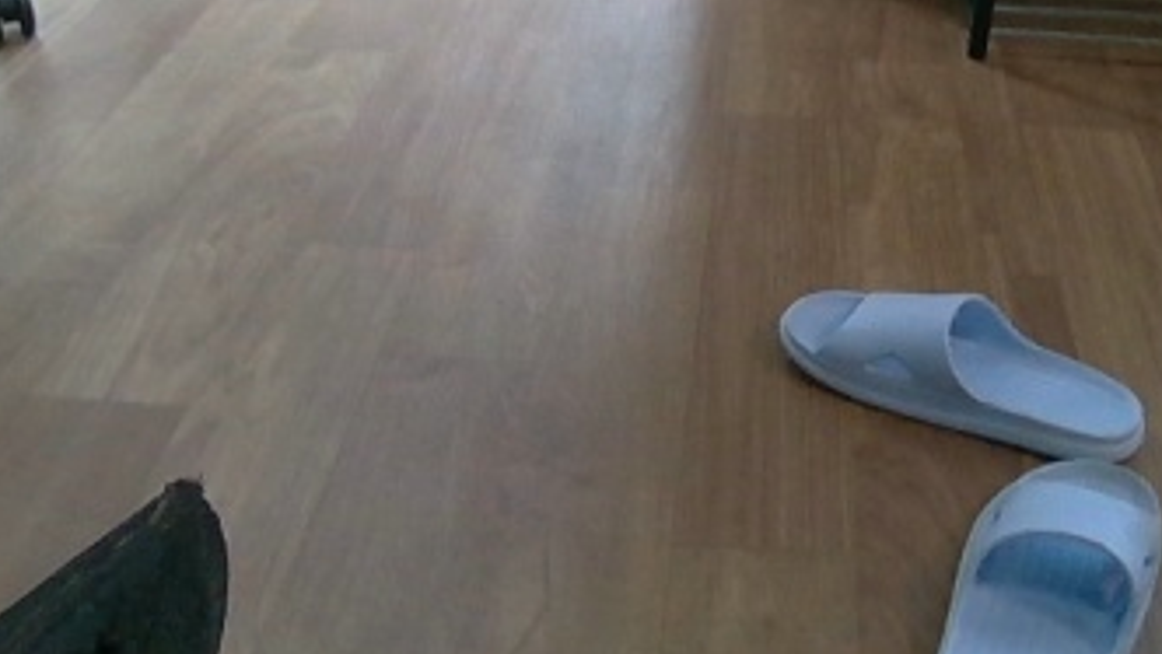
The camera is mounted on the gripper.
Query: How wide does the slipper at (x=946, y=361) measure? Round it. Don't use digits.
Result: three inches
Query: What size is the slipper at (x=946, y=361) along its longest edge? Round it. Don't use digits.
Result: nine inches
Query: What's the distance to the caster at (x=5, y=1) from the camera position? Round it. Don't use digits.
Result: fifty-three inches
Query: Work out how far the slipper at (x=946, y=361) is from the camera's viewpoint. Round it. Don't use digits.
Result: thirty-three inches
